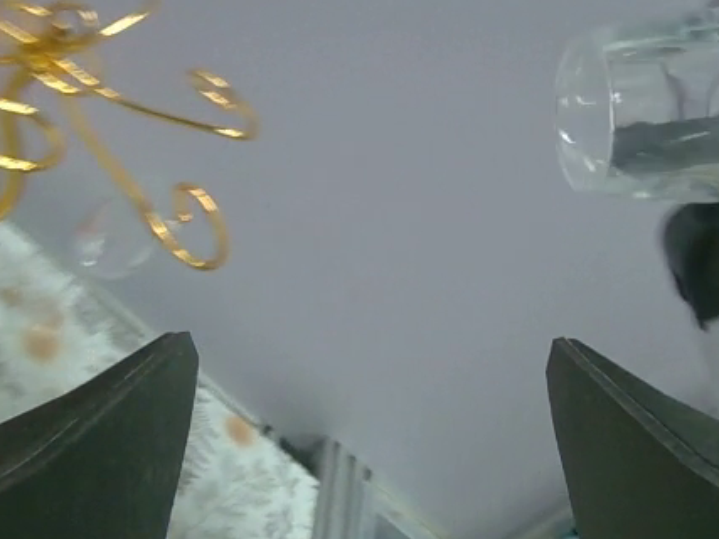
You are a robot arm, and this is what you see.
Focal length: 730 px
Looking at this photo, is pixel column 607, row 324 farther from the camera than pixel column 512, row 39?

yes

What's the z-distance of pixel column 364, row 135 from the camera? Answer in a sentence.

From the viewpoint of this photo, pixel column 364, row 135 is 76.6 centimeters away.

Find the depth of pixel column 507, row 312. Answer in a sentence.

Along the camera's viewing axis, pixel column 507, row 312 is 84.9 centimeters out.

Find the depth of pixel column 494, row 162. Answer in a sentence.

The camera depth at pixel column 494, row 162 is 77.0 centimeters.

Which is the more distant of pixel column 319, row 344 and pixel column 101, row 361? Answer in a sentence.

Comparing pixel column 319, row 344 with pixel column 101, row 361, the object at greater depth is pixel column 319, row 344.

